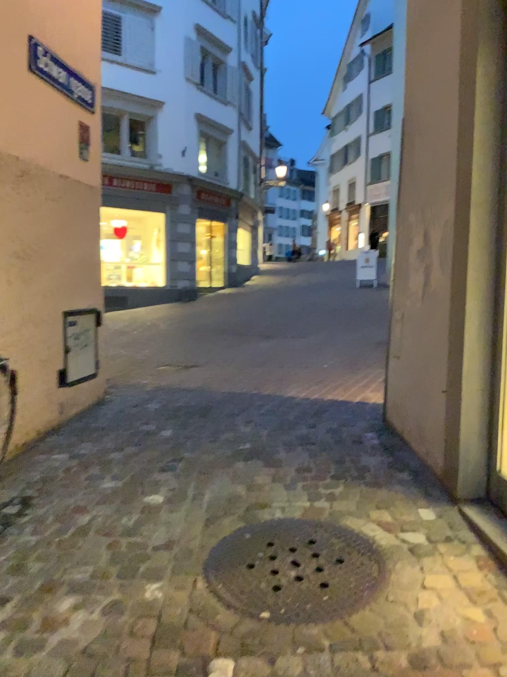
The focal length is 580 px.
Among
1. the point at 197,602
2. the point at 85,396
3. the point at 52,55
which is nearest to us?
the point at 197,602

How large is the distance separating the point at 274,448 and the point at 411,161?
1.81 m

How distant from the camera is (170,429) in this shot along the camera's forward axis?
3923 millimetres

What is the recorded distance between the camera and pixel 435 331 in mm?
3003

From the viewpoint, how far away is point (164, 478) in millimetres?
3091

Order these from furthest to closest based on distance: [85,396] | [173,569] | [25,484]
[85,396] → [25,484] → [173,569]

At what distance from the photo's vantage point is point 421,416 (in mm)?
3170

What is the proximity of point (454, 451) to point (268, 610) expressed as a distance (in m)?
1.18

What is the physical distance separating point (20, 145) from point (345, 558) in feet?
9.53

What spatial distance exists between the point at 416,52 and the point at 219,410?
2658mm

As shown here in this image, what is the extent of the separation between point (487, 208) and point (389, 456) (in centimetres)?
146

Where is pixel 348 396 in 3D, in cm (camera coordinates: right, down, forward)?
(73, 45, 450)

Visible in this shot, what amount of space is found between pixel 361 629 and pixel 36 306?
2.76m

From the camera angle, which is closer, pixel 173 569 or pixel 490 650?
pixel 490 650

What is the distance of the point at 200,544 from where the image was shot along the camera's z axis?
7.99 feet

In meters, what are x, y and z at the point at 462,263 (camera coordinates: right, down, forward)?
(0.94, -0.34, 2.60)

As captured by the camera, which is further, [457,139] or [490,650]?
[457,139]

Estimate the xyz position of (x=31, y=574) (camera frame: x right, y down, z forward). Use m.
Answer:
(-0.83, 0.89, 2.20)

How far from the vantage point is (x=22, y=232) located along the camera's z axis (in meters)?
3.51

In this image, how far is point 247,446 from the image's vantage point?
3548 millimetres

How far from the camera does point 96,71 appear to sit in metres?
4.66

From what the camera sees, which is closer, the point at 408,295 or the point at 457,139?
the point at 457,139

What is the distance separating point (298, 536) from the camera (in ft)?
8.17
